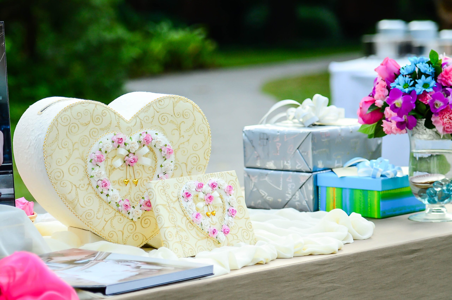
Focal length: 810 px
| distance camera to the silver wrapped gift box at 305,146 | 2.04 metres |
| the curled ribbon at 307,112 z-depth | 2.13 metres |
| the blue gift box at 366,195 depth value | 2.00 metres |
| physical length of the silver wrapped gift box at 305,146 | 0.35 metres |
